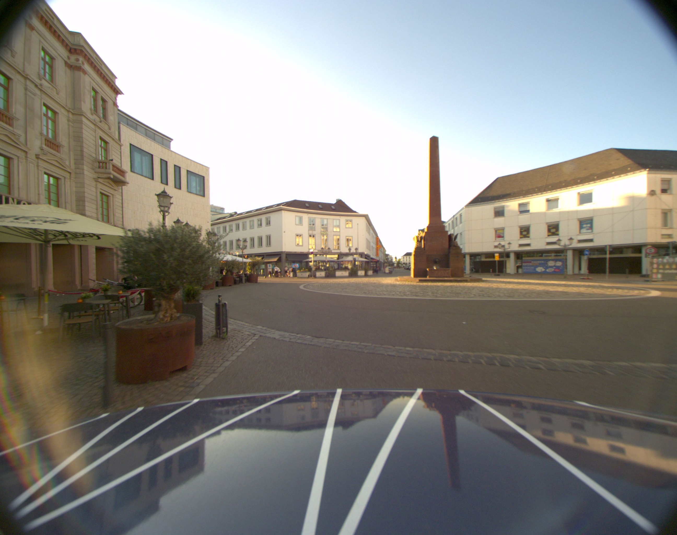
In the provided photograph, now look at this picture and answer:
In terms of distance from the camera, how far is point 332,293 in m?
13.1

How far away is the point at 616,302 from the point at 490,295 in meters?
3.88

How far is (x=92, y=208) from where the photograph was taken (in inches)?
649

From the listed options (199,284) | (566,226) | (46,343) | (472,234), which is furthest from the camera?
(472,234)

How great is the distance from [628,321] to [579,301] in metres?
3.54

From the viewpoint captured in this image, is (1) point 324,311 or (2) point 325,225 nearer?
(1) point 324,311

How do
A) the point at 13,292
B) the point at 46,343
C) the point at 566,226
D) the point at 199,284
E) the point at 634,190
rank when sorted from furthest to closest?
the point at 566,226 → the point at 634,190 → the point at 13,292 → the point at 46,343 → the point at 199,284

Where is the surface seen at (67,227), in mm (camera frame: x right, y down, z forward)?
(-6034, -950, 5264)

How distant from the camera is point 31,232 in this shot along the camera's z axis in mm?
4648

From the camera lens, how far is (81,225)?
216 inches

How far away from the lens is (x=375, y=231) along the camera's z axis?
6569cm

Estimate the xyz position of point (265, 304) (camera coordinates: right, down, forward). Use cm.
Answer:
(-316, 146, 1017)

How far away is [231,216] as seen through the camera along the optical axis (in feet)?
177

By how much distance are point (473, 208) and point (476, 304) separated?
37.5 meters

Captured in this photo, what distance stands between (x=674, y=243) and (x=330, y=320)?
4292cm

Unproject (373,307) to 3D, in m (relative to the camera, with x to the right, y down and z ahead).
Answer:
(1.26, 1.41, 9.04)

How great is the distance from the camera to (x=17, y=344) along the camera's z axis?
5.18 metres

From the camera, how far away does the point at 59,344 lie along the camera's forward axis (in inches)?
196

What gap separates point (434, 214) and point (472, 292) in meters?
9.03

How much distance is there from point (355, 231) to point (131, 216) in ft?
104

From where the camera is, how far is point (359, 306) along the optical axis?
9.29 metres

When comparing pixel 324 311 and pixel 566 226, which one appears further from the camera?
pixel 566 226

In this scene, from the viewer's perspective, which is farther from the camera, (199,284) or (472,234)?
(472,234)
